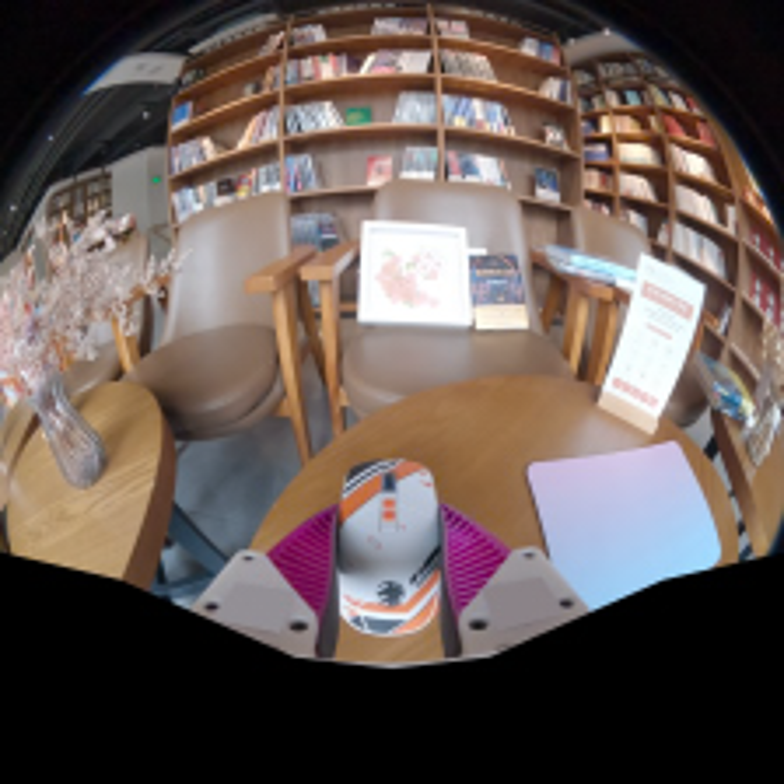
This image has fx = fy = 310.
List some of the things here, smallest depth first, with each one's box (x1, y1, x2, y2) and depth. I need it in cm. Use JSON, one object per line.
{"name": "brown leather chair", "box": [301, 178, 574, 434], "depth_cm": 61.0}
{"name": "brown leather chair", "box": [126, 192, 315, 462], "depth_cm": 65.3}
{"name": "dark blue book", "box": [469, 256, 528, 329], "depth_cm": 74.5}
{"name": "white framed picture", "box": [357, 220, 472, 326], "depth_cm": 75.0}
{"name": "dark blue book", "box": [458, 154, 480, 182], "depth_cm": 124.8}

